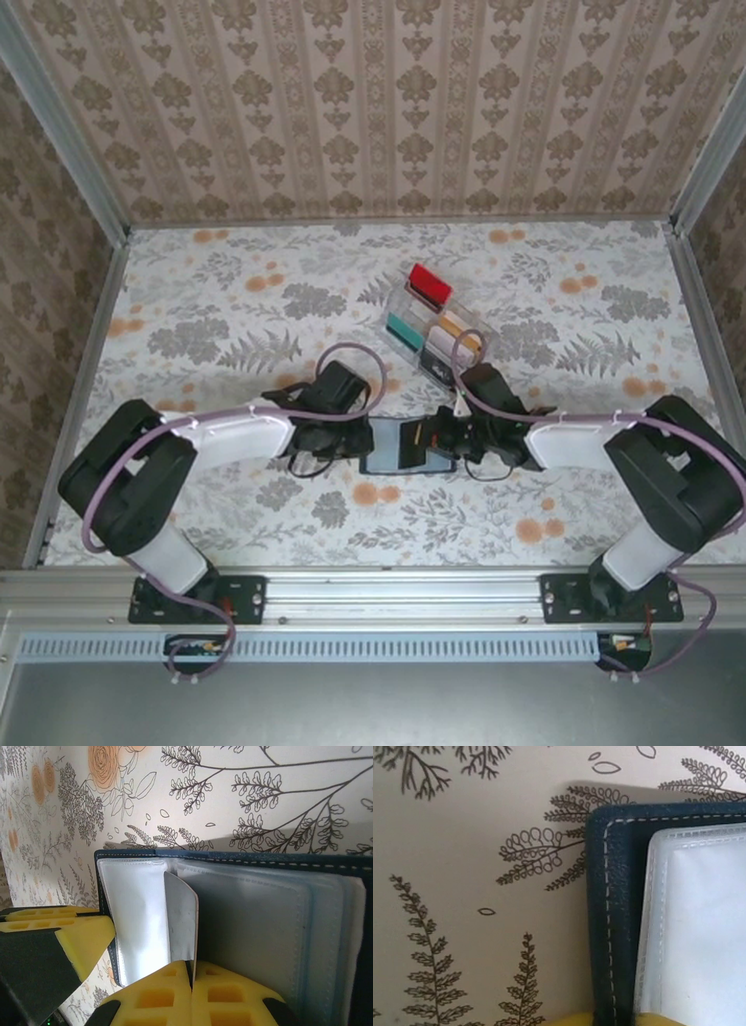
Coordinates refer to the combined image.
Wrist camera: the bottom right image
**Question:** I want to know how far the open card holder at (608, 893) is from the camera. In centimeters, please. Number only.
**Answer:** 8.5

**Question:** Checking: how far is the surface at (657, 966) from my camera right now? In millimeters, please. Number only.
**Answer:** 90

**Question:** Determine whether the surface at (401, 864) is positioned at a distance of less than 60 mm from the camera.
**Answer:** No.

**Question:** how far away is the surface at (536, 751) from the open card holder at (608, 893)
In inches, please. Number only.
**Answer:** 1.3

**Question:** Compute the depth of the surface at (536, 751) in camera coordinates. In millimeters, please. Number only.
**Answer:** 83

